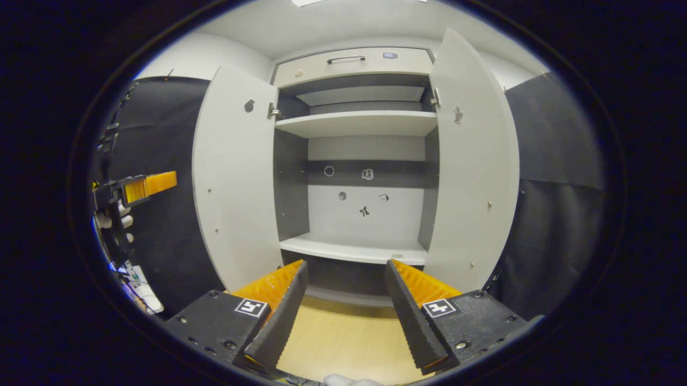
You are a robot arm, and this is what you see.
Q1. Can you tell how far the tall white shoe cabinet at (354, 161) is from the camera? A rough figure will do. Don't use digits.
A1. seven hundred fifty-two millimetres

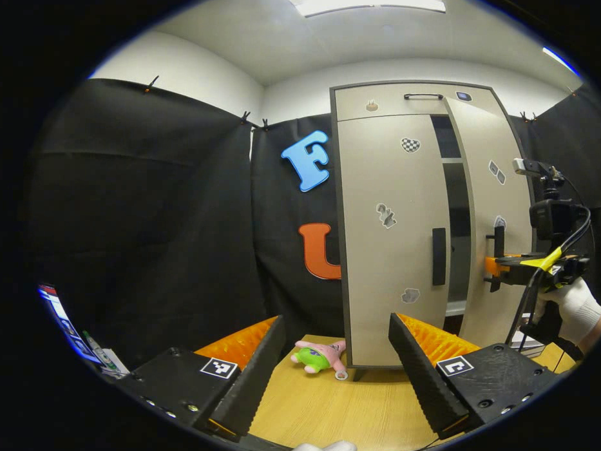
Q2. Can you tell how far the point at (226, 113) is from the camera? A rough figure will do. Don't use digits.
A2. eight hundred thirty-six millimetres

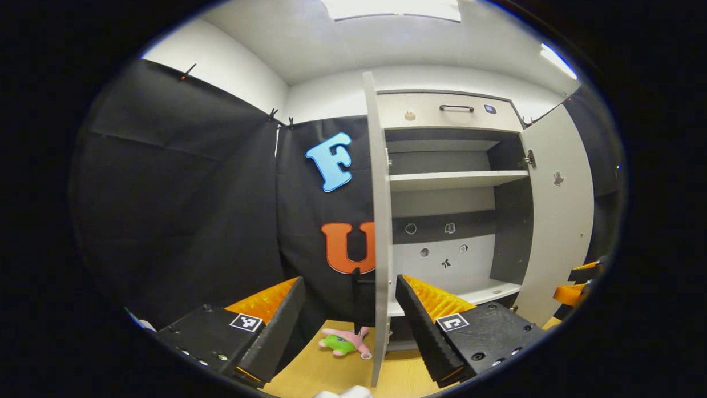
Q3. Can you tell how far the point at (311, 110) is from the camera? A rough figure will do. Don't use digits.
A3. one thousand two hundred thirty-eight millimetres

